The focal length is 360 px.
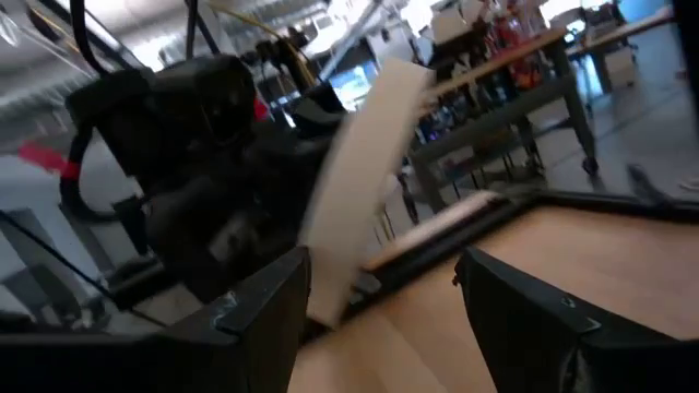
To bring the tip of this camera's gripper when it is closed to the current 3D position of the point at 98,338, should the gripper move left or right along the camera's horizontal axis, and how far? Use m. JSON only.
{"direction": "left", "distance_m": 0.036}

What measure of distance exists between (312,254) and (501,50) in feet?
8.21

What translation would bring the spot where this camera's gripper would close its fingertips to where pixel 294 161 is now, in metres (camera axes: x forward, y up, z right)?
(0.076, 0.038, -0.041)

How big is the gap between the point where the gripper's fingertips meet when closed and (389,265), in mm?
454

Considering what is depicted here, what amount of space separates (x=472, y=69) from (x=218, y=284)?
7.449 feet

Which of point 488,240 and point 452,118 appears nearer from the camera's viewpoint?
point 488,240

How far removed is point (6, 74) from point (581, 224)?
14.389ft

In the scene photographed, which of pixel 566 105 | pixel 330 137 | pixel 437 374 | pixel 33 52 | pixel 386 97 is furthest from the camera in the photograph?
pixel 33 52

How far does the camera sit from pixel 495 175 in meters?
2.81

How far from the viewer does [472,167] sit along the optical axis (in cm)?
234.1

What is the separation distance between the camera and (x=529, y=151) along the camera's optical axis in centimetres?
278.4

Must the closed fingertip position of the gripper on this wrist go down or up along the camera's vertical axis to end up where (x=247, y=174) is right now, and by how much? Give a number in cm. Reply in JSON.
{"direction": "up", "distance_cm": 3.1}

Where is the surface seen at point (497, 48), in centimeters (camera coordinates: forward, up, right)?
(223.2, 94.7, 91.7)

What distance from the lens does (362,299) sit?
48.6 cm

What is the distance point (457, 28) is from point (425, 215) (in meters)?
1.30

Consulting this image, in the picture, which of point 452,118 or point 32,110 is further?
point 32,110

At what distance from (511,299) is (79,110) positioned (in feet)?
0.88

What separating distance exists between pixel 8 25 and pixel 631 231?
4.06 metres

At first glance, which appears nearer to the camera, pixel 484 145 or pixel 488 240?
pixel 488 240

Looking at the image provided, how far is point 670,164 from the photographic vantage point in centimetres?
205.0

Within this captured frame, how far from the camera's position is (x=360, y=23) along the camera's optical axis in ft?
15.99

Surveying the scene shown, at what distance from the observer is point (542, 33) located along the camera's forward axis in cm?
218.2

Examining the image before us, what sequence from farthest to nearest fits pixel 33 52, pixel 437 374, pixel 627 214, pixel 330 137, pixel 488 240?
pixel 33 52 → pixel 488 240 → pixel 627 214 → pixel 437 374 → pixel 330 137

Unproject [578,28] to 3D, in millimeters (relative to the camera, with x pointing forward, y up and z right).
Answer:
(3879, 1871, 2493)

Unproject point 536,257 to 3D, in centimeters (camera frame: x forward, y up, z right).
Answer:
(42.2, -7.1, 22.0)

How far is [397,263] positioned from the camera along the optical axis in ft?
1.80

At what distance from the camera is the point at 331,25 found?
192.93 inches
